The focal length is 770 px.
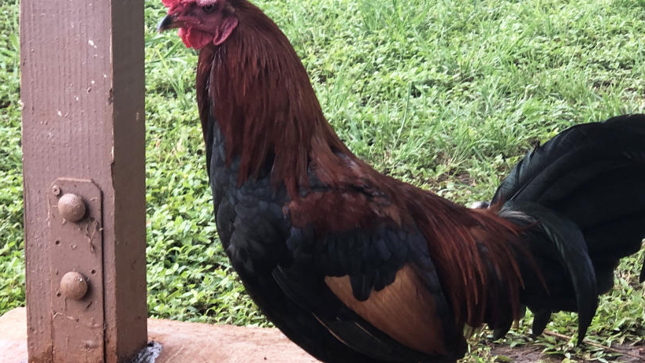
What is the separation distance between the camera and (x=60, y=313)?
2473 mm

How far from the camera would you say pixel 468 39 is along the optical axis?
226 inches

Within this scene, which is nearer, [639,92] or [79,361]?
[79,361]

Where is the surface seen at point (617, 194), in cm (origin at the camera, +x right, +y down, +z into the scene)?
(91, 4, 235)

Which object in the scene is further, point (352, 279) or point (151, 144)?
point (151, 144)

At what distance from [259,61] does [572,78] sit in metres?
3.49

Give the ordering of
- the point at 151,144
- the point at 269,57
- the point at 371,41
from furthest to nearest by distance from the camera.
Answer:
the point at 371,41, the point at 151,144, the point at 269,57

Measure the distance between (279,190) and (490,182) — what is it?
8.00 feet

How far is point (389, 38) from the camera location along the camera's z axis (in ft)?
18.8

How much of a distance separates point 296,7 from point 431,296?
169 inches

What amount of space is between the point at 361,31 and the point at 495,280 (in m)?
3.81

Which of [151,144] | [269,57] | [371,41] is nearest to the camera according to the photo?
[269,57]

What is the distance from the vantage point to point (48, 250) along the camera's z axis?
7.97 ft

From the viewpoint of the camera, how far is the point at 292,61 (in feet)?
7.29

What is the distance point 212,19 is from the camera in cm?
217

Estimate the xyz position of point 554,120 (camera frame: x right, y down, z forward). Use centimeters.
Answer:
(147, -39, 482)

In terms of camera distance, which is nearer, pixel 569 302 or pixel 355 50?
pixel 569 302

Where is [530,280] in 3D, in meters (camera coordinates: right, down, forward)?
(0.65, 0.31, 2.39)

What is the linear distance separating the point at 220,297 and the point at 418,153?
1644 mm

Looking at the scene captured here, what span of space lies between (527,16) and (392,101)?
1561 mm

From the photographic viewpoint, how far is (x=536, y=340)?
3.34 m

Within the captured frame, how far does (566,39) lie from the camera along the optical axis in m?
5.64

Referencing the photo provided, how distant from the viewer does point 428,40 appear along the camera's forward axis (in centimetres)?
573
